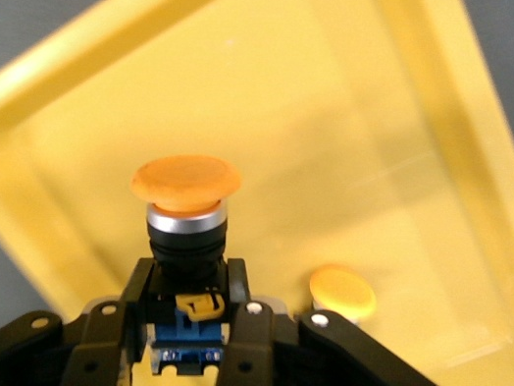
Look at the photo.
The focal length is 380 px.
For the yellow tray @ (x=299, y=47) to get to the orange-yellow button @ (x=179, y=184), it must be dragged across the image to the left.
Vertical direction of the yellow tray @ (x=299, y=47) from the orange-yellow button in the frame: up
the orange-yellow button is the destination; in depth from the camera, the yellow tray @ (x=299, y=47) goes closer
